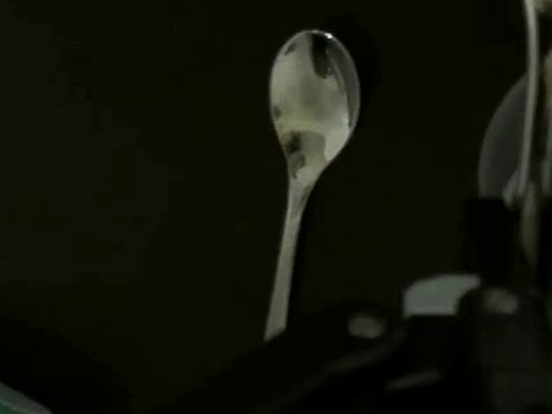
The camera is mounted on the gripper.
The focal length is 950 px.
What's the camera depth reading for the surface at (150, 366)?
39.8 cm

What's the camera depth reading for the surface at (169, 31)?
35.5 cm

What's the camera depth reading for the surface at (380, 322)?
12.1 cm

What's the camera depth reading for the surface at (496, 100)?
32.7 cm

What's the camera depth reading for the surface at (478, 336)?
11.9 cm

